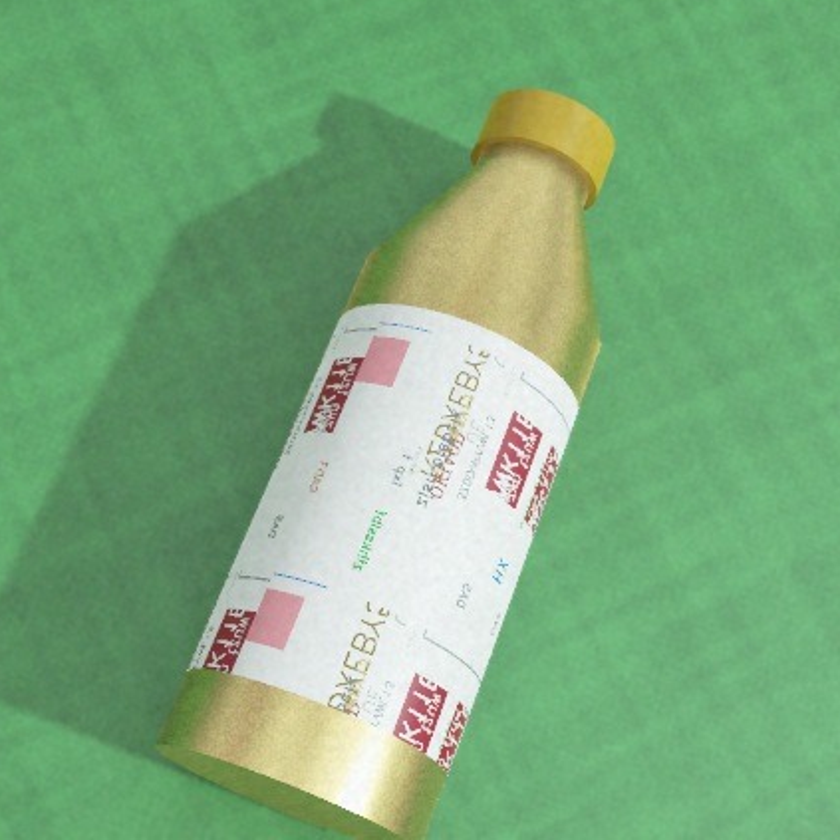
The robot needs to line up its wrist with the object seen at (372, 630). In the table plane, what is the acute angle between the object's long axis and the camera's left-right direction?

69 degrees

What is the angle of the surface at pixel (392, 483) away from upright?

83 degrees

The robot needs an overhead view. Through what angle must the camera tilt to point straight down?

20 degrees

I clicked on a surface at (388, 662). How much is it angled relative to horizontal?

16 degrees

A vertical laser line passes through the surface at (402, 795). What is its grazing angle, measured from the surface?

45 degrees

